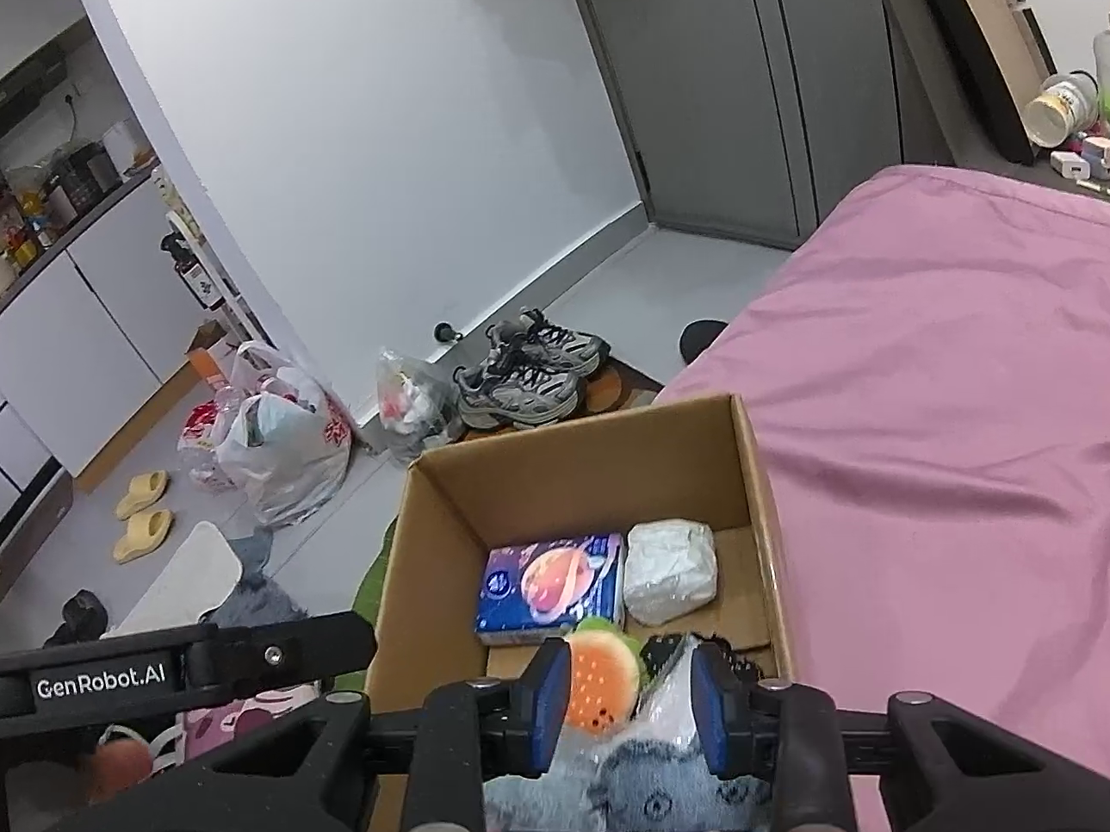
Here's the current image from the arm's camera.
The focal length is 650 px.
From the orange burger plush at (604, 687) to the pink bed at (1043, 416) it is 11 inches.
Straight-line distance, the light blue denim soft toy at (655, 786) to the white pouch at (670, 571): 5 inches.
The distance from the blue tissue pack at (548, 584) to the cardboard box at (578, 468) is 2 inches.
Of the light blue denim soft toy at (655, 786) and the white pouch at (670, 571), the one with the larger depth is the white pouch.
